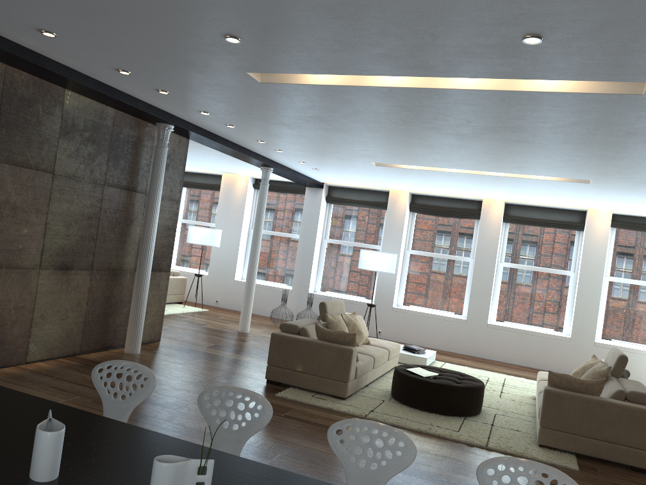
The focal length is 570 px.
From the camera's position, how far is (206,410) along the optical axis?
2954mm

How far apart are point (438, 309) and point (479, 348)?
1126 millimetres

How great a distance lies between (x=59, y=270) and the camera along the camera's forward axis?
6171mm

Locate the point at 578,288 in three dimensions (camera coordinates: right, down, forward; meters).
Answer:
(4.59, 0.82, 10.23)

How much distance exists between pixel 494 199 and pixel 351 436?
697 cm

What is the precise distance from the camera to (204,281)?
42.3 feet

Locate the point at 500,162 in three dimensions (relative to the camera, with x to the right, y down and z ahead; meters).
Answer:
(2.21, -0.99, 7.09)

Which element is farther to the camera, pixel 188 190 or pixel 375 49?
pixel 188 190

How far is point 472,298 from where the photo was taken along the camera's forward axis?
10.9 meters

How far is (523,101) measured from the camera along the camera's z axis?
14.7 ft

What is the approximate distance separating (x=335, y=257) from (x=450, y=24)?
909 centimetres

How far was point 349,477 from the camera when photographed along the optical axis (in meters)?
2.66

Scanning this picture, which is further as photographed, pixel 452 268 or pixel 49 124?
pixel 452 268

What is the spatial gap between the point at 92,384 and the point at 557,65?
16.0 ft

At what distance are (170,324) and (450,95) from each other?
6.65 meters

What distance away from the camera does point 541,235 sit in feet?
35.6

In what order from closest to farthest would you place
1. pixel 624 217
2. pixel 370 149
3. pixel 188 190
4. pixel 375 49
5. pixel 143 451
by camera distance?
pixel 143 451 → pixel 375 49 → pixel 370 149 → pixel 624 217 → pixel 188 190

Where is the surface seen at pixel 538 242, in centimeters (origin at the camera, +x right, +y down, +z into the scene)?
(410, -1, 1086)

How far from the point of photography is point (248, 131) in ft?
24.2

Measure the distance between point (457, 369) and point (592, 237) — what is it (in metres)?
3.60

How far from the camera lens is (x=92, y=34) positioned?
435cm

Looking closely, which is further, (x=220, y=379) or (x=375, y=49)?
(x=220, y=379)

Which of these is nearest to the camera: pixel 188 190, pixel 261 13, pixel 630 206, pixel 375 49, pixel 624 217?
pixel 261 13
